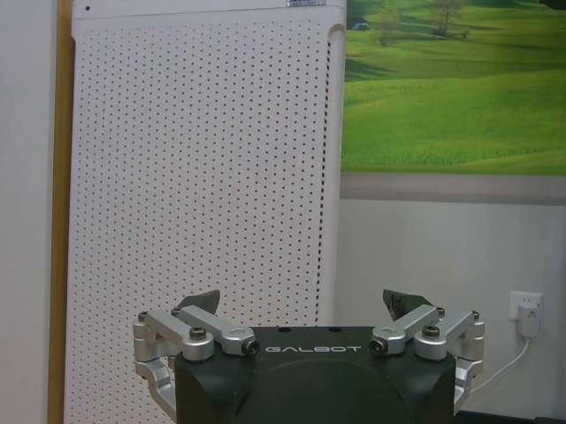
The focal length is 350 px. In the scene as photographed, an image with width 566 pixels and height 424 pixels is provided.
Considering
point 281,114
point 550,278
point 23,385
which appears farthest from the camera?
point 550,278

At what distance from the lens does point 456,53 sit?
1.01 m

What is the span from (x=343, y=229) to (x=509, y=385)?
0.66 metres

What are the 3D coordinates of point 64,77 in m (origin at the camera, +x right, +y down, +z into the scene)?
(-0.449, -0.287, 0.705)

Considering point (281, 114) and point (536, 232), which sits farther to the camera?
point (536, 232)

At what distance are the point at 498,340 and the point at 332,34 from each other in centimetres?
95.8

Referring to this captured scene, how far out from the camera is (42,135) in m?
0.69

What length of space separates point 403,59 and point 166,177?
79.9 cm

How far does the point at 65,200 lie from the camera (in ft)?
2.35

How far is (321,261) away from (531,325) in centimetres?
74.1

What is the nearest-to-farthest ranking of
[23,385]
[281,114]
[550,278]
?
[281,114], [23,385], [550,278]

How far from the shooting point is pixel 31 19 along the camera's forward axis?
27.20 inches

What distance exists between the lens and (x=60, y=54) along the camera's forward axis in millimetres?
699

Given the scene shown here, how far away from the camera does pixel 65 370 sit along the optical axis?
28.67 inches

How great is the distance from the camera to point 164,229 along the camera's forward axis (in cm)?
67.1

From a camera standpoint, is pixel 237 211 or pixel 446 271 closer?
pixel 237 211

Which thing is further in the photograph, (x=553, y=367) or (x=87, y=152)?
(x=553, y=367)

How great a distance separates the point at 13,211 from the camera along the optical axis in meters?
0.71

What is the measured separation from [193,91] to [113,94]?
167 millimetres

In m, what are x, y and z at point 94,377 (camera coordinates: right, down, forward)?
(-0.389, 0.328, 0.710)

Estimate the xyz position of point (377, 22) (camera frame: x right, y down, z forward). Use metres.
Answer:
(0.282, -0.594, 1.051)

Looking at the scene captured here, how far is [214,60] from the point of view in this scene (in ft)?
2.12

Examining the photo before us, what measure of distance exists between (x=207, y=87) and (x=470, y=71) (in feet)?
2.62
